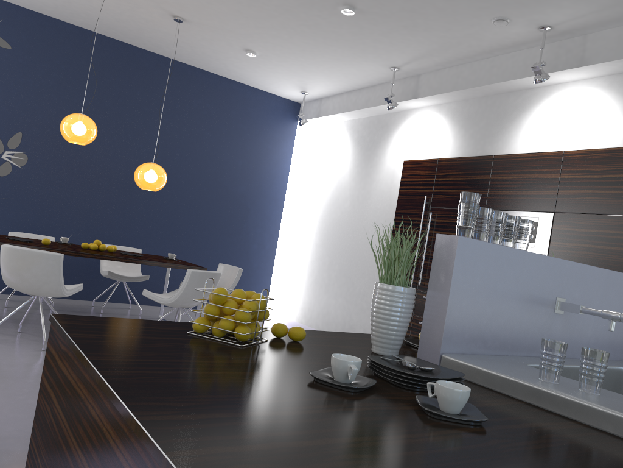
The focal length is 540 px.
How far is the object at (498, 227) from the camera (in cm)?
196.7
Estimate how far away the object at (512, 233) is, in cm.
201.2
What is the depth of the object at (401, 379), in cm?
152.7
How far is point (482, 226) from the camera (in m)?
1.886
